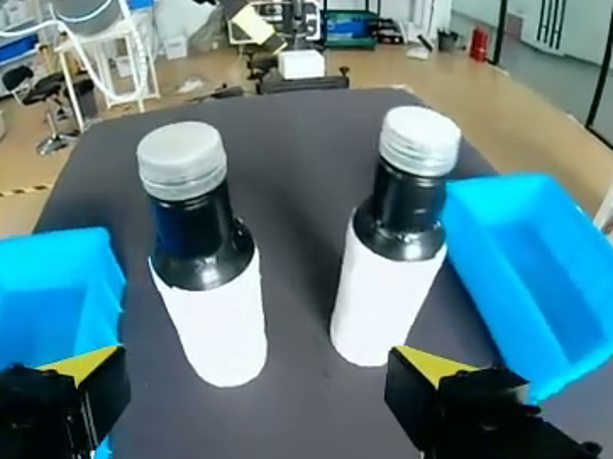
Input: Would the bottle at x=397, y=249 have to move rightward in the image to sit directly above or below the cap at x=182, y=156?
Output: no
Input: To switch this shot from landscape to portrait, suppose you rotate it a quarter turn to the left, counterclockwise. Would the cap at x=182, y=156 then sit above or below the bottle at x=397, y=249?
Output: below
